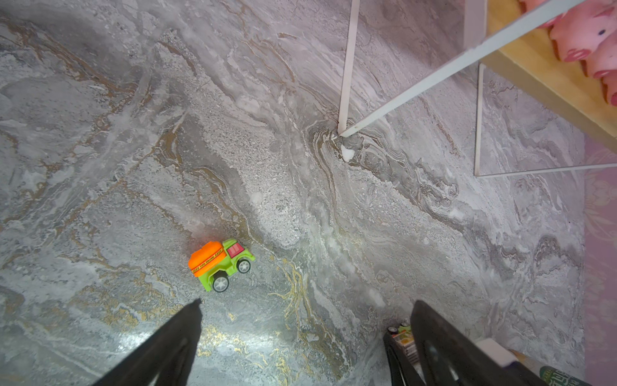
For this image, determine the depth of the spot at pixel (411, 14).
The depth is 343 millimetres.
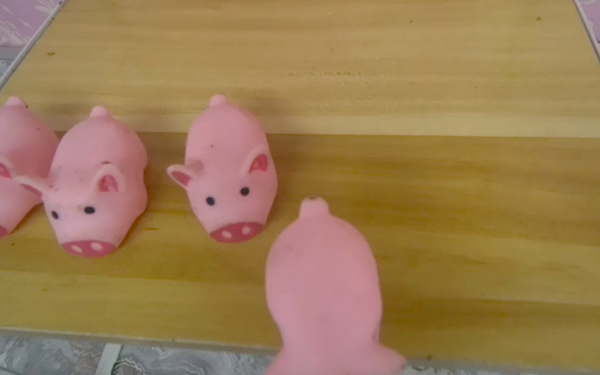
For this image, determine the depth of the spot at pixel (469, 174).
The depth is 146 millimetres.
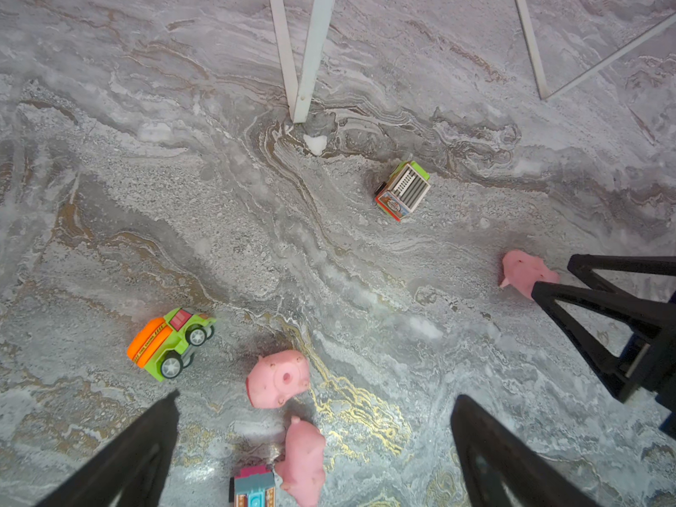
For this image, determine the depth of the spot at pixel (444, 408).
The depth is 255 millimetres.
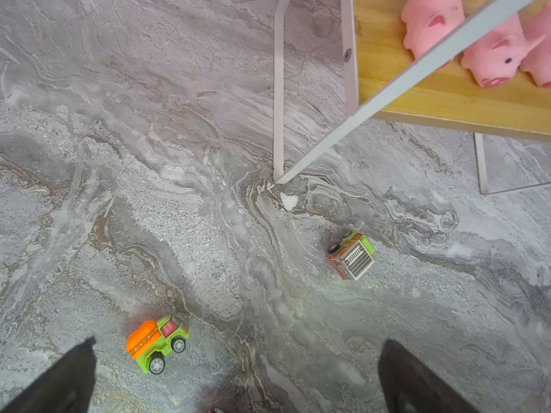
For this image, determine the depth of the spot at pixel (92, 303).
The depth is 255 millimetres.
